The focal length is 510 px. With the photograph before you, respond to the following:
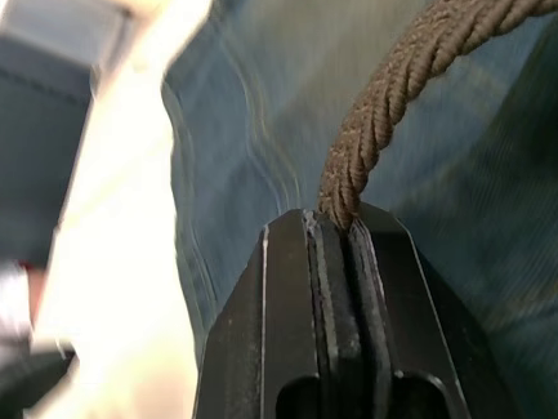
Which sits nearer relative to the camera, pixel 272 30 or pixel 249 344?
pixel 249 344

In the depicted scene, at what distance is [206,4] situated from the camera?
372 mm

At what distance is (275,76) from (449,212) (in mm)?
136

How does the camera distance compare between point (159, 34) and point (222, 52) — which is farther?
point (159, 34)

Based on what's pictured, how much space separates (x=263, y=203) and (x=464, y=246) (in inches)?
4.41

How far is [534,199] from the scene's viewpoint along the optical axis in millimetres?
97

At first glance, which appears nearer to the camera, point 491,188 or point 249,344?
point 249,344

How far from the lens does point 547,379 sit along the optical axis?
0.089 m

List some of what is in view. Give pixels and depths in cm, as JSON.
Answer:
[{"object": "woven strap", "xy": [463, 16], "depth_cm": 6.5}]

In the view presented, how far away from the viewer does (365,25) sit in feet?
0.577

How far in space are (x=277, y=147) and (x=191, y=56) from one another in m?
0.176

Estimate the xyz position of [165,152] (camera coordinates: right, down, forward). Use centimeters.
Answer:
(-8.1, -4.1, 36.3)

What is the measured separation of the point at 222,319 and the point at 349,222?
26 mm

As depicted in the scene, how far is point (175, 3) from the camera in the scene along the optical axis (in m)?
0.465

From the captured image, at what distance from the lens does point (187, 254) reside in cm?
26.1

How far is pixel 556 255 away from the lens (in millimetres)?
92

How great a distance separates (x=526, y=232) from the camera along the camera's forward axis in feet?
0.320

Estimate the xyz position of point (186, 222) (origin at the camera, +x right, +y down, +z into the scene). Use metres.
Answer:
(-0.050, 0.007, 0.276)
